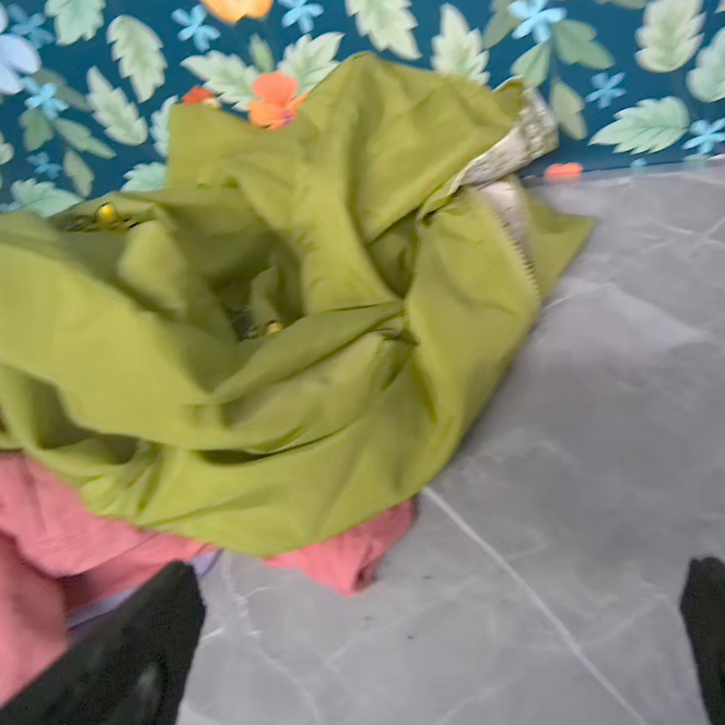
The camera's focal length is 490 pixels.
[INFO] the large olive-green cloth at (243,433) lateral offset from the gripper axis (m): 0.085 left
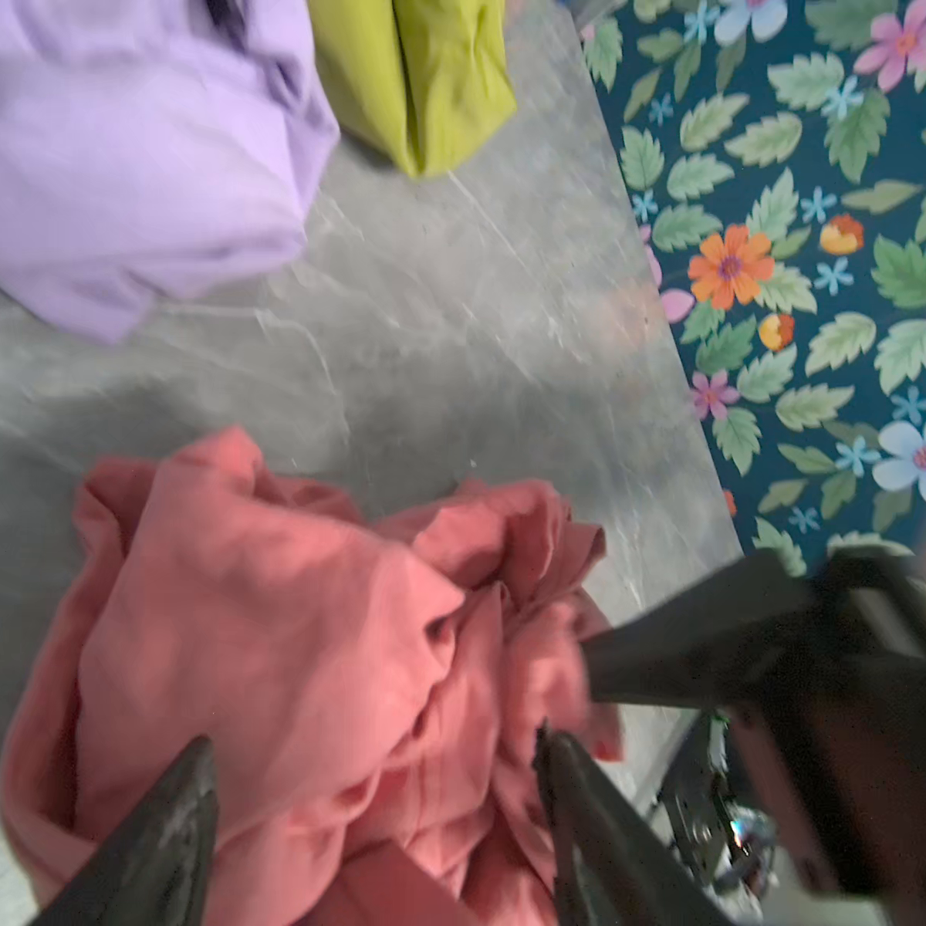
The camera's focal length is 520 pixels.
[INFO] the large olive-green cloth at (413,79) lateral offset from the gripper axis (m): 0.015 right
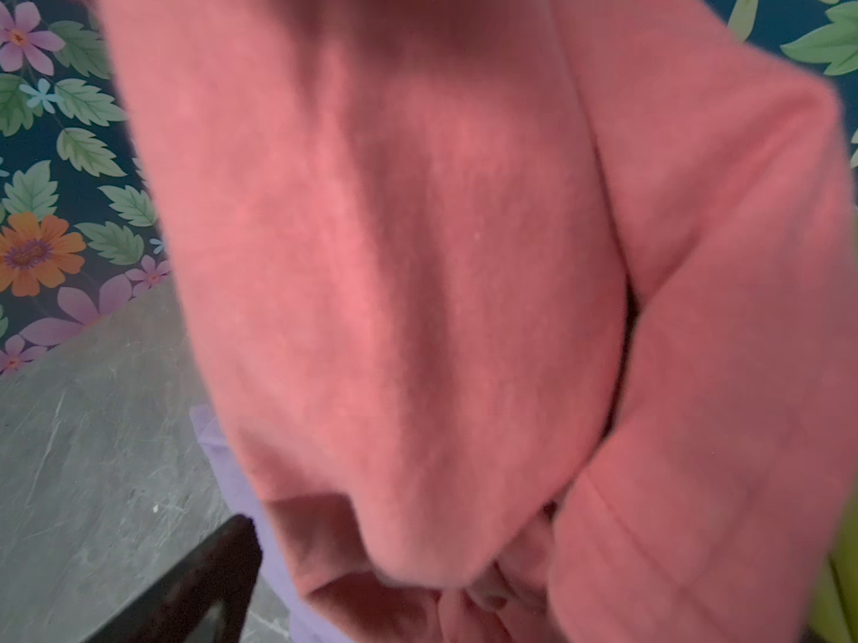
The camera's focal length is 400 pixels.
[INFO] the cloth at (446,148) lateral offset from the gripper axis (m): 0.001 right
